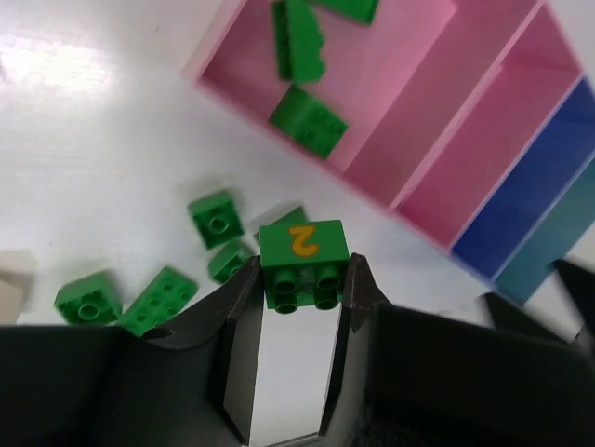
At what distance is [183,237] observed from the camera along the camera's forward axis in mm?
277

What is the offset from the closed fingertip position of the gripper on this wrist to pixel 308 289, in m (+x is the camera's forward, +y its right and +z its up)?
(-0.008, 0.010, -0.007)

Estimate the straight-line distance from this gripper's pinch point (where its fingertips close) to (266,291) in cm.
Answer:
1.3

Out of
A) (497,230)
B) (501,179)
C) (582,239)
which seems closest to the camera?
(501,179)

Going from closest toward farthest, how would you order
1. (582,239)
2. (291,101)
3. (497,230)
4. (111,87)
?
(111,87) → (291,101) → (497,230) → (582,239)

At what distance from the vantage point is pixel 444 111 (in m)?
0.24

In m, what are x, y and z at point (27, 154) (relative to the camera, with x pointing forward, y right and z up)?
(0.218, -0.163, 0.044)

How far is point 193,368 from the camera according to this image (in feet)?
0.21

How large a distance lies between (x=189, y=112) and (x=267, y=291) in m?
0.15

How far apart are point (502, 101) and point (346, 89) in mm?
141

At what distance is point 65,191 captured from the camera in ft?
0.77

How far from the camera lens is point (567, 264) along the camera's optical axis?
0.24 meters

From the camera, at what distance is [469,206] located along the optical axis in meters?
0.28

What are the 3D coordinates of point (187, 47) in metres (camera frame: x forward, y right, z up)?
(0.226, -0.069, 0.112)

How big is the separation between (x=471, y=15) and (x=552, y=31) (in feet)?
0.19

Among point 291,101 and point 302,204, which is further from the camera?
point 302,204

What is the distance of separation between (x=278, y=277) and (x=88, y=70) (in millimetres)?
179

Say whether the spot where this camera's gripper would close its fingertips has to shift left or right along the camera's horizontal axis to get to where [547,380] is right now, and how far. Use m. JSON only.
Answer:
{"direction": "right", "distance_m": 0.027}

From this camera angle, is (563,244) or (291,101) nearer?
(291,101)

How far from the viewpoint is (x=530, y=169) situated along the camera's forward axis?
1.116 ft

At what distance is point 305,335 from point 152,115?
0.25m

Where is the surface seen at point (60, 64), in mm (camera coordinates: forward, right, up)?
(206, -135, 93)

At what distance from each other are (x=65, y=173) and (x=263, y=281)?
0.560ft

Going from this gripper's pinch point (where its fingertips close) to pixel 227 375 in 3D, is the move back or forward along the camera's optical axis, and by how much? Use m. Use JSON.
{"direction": "back", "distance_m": 0.063}

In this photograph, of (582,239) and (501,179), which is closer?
(501,179)

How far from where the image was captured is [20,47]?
0.646 ft

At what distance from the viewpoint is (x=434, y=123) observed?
9.68 inches
